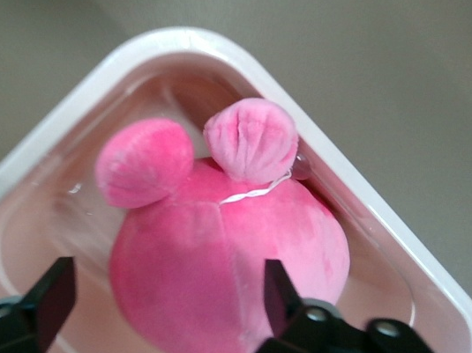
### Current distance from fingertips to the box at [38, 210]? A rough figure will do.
About 193 millimetres.

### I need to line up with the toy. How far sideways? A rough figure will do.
Right 16 millimetres.

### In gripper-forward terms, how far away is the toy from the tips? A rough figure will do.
About 33 millimetres.

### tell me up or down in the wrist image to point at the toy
Up.

